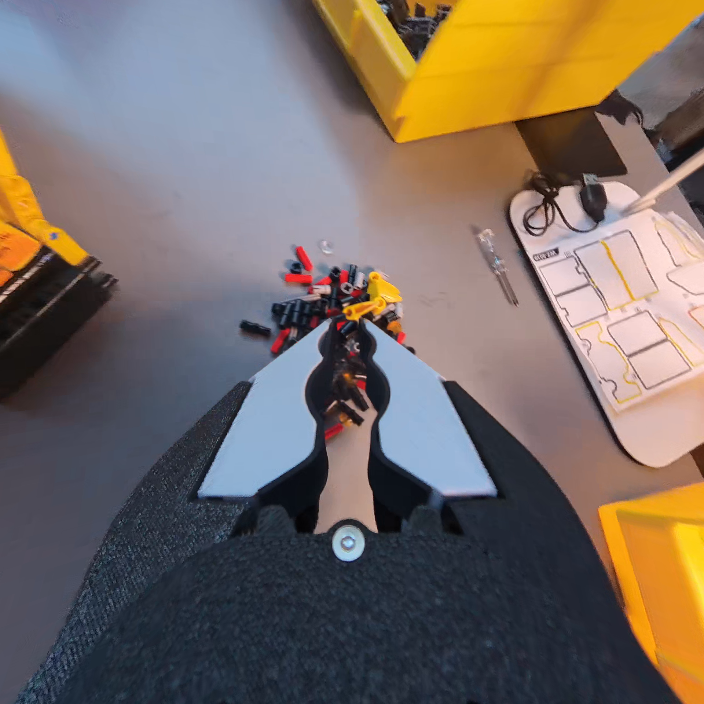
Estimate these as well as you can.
So is the spot at pixel (x=118, y=44) further from the camera than 400 millimetres, would you say?
no
ok so the spot at pixel (x=439, y=368) and the spot at pixel (x=124, y=637), which one is further away from the camera in this shot
Tell me briefly.
That would be the spot at pixel (x=439, y=368).
Report the depth value at the spot at pixel (x=659, y=461). In mm, please. Tell me briefly.
The camera is 201 millimetres from the spot at pixel (x=659, y=461).
Estimate the camera's range to the spot at pixel (x=688, y=83). In mm, please. Tell me briefly.
Roughly 1950 millimetres from the viewpoint.
Guess how far the spot at pixel (x=664, y=466) is from the lens. In mm, please. Tell me briefly.
About 206 millimetres from the camera.
the depth at the spot at pixel (x=561, y=356), in mm? Tell me briefly.
Maybe 212 millimetres.
Distance between the spot at pixel (x=688, y=83) and the spot at pixel (x=439, y=368) please
In mm, please. Tell me briefly.
About 3312 millimetres.
